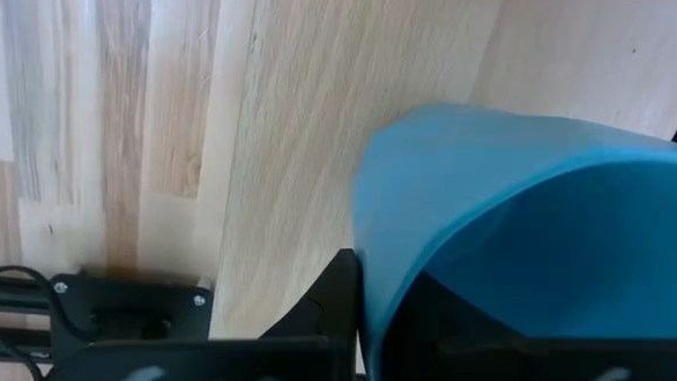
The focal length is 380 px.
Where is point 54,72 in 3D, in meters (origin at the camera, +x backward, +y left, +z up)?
(-0.255, 0.197, 0.082)

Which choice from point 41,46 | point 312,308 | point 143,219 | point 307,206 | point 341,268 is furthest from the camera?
point 143,219

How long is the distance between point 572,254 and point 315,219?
0.327 feet

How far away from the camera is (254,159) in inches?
5.95

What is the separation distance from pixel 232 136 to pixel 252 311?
158 mm

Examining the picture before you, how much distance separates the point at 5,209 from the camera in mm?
283

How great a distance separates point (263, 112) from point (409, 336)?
105 millimetres

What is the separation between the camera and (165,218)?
0.31 meters

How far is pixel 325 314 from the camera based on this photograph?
0.216 ft

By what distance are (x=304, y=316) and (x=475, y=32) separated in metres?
0.13

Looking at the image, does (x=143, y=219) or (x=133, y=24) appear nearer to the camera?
(x=133, y=24)

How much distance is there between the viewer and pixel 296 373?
3.5 cm

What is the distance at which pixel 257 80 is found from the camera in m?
0.14

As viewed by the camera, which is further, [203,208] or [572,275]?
[203,208]

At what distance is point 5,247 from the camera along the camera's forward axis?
29.4 centimetres

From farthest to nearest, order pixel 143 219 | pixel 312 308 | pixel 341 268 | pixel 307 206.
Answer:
pixel 143 219, pixel 307 206, pixel 341 268, pixel 312 308

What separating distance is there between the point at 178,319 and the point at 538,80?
313mm

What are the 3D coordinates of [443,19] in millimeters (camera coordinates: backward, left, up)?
(-143, -39, 65)

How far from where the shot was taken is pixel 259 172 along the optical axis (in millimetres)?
153

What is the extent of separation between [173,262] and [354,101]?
0.25m

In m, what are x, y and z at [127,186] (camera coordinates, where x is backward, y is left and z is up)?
(-0.293, 0.168, 0.003)

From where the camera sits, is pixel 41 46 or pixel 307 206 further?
pixel 41 46

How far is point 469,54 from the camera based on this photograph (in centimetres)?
15.0
